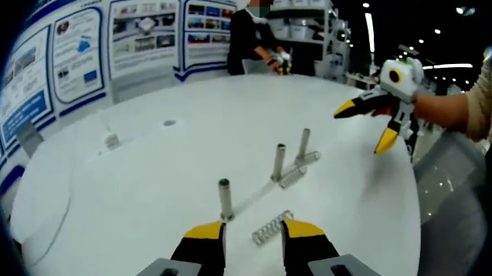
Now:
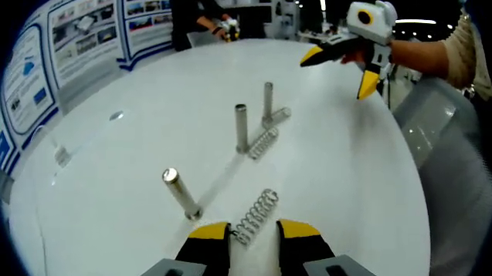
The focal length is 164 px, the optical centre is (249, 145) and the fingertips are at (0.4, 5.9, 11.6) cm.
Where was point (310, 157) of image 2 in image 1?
[327, 195]
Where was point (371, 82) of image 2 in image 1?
[389, 139]
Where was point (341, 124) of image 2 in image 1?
[361, 171]
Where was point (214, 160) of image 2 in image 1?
[251, 181]
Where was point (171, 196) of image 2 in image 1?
[217, 197]
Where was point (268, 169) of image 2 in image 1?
[292, 197]
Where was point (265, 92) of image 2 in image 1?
[302, 136]
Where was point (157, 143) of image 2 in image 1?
[206, 157]
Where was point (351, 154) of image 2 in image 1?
[363, 198]
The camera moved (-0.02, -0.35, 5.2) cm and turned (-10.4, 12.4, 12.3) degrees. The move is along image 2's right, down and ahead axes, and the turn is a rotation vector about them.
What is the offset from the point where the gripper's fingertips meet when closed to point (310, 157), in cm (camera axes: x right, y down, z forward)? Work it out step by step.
Same point in image 1: (327, 195)
Lens distortion: too large to triangulate
Estimated depth ≈ 18.3 cm
Right of the camera ≈ 7.1 cm
Down from the camera ≈ 1.4 cm
Offset = (right, down, depth) − fingertips = (7.1, 1.4, 18.3) − (0.4, 5.9, 11.6) = (6.7, -4.5, 6.7) cm
Is that point where the fingertips would close? no
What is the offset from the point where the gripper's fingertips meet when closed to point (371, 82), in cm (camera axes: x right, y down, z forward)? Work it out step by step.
Same point in image 1: (389, 139)
Lens distortion: too large to triangulate
Estimated depth ≈ 15.6 cm
Right of the camera ≈ 15.5 cm
Down from the camera ≈ -8.0 cm
Offset = (right, down, depth) − fingertips = (15.5, -8.0, 15.6) − (0.4, 5.9, 11.6) = (15.1, -13.9, 4.0) cm
Is that point where the fingertips would close? no
